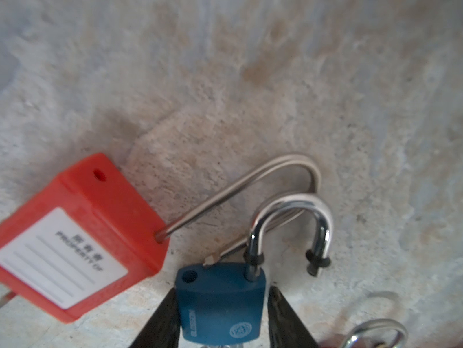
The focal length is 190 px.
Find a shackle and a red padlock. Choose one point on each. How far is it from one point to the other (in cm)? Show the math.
Shackle: pixel (286, 202), depth ≈ 6.6 cm
Red padlock: pixel (82, 242), depth ≈ 5.7 cm
Difference across the image ≈ 6.3 cm
Depth difference = 6.6 - 5.7 = 0.9 cm
Straight-line distance = √(difference across the image² + depth difference²) = √(6.3² + 0.9²) = 6.4 cm
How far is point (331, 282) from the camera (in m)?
0.096
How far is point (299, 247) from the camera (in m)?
0.086
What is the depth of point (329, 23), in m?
0.053
